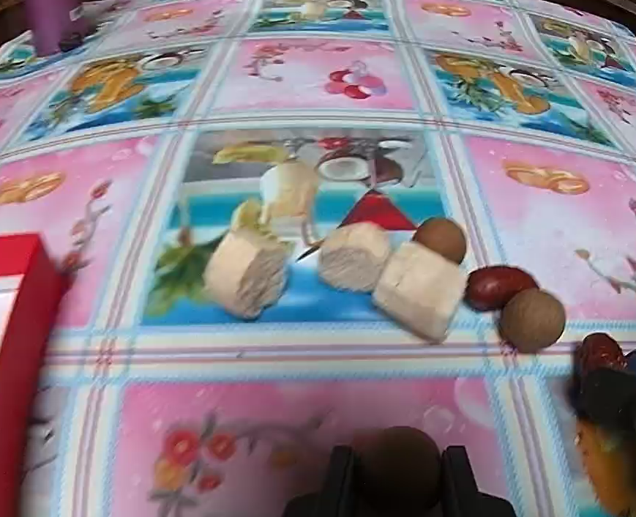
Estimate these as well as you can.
What's the spatial distance between the spot at [118, 113] and the round brown longan at [401, 469]? Answer in centimeters. Return JSON.
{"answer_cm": 26.7}

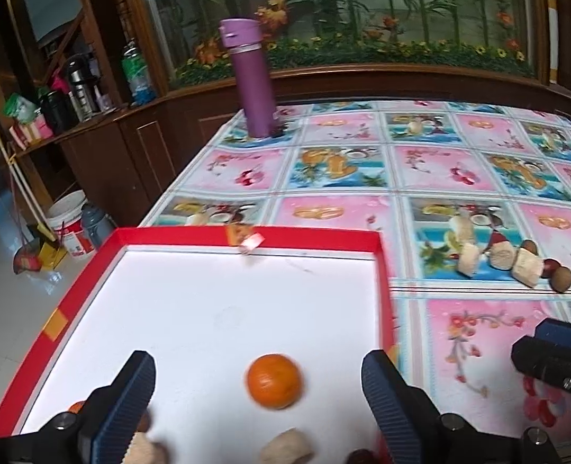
What's the spatial distance between the spot at [209, 123] and the spot at [417, 244]? Answer in centimeters. Return JSON.
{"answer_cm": 129.8}

